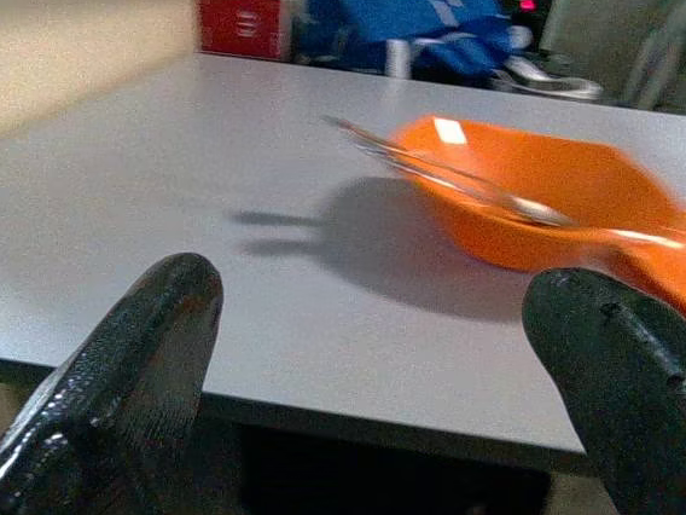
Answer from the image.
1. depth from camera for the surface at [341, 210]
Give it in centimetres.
~35.7cm
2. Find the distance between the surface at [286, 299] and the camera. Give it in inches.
~10.5in
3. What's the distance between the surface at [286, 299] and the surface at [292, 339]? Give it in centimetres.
~3.1cm
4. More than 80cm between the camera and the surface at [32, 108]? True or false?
false
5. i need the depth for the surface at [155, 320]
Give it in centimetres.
~7.1cm
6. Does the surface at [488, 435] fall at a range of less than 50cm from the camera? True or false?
true
